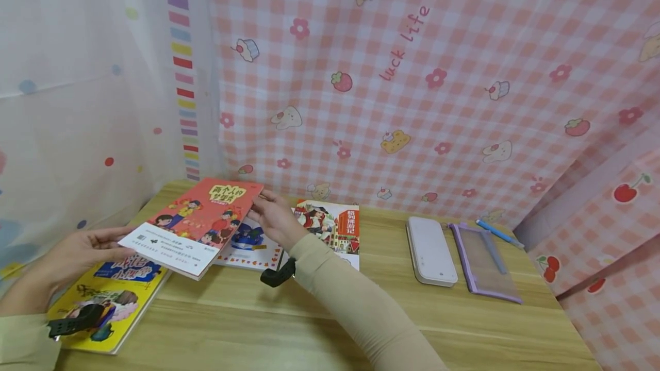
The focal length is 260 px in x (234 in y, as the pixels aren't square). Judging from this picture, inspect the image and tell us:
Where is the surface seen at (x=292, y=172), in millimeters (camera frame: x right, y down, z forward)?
(-108, -38, 697)

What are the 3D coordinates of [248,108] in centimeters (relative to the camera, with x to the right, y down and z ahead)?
(-17.7, -18.0, 54.0)

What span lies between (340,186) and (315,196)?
3.19 inches

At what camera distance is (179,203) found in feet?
1.77

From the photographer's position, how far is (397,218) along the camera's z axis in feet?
2.44

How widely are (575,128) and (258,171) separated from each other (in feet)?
2.41

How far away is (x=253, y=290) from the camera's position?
1.661 feet

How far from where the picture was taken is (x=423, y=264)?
584 millimetres

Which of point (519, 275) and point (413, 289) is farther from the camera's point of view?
point (519, 275)

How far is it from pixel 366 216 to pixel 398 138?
0.868 ft

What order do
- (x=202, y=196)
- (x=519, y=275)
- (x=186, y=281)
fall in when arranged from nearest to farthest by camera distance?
(x=186, y=281), (x=202, y=196), (x=519, y=275)

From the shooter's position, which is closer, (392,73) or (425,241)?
(392,73)

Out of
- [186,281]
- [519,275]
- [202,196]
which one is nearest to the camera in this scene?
[186,281]

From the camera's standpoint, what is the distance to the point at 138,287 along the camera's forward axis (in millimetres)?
461

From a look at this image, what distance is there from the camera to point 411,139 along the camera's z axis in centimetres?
60.0

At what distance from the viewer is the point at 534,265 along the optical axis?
655 millimetres

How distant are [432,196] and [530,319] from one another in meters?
0.36

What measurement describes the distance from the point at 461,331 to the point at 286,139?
58.6 centimetres

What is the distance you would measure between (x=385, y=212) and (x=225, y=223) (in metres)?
0.44

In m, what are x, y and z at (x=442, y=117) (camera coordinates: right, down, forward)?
(0.239, -0.164, 0.562)

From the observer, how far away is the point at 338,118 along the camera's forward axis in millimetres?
589

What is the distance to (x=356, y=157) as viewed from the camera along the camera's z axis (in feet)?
2.12

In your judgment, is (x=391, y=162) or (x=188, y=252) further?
(x=391, y=162)
